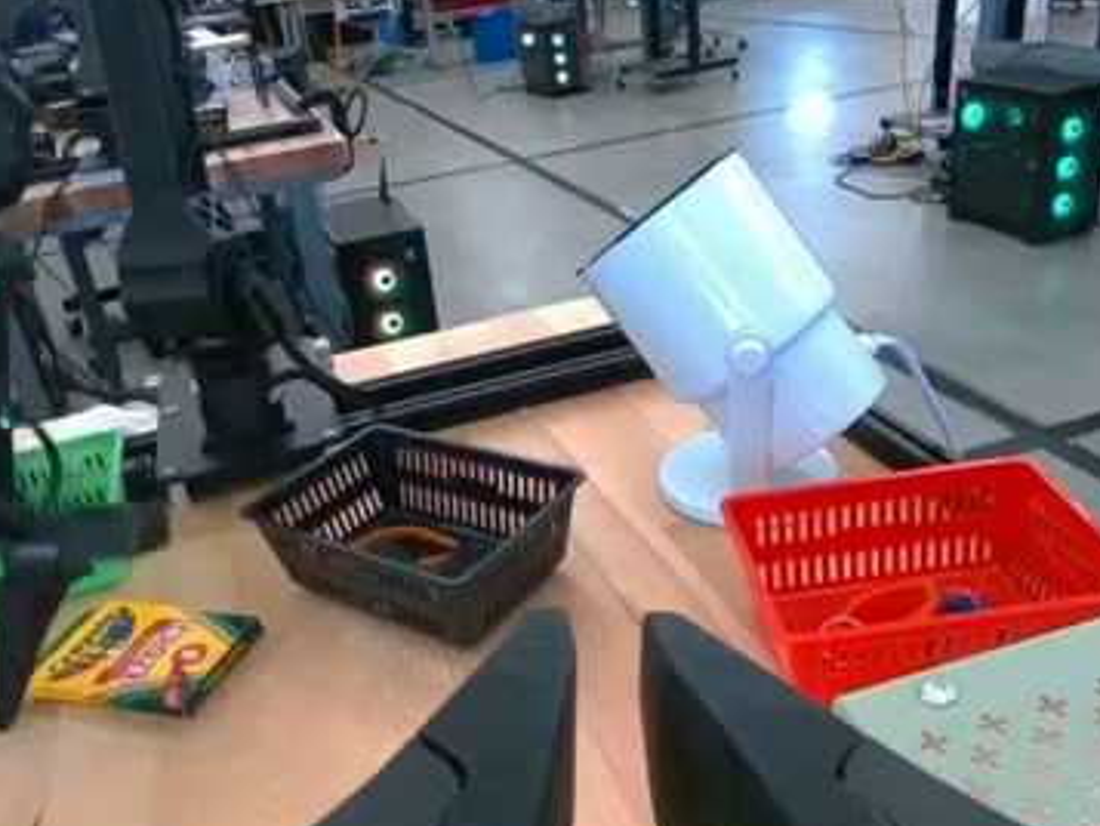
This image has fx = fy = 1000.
> How wide must the gripper open to fit around the black basket? Roughly is fine.
17 centimeters
> Say how far the black basket at pixel <392, 479> is from the yellow crayon box at pixel <140, 658>. Roughly is fine.
18 centimeters
> Which is farther out, the black basket or the yellow crayon box at pixel <140, 658>?
the black basket
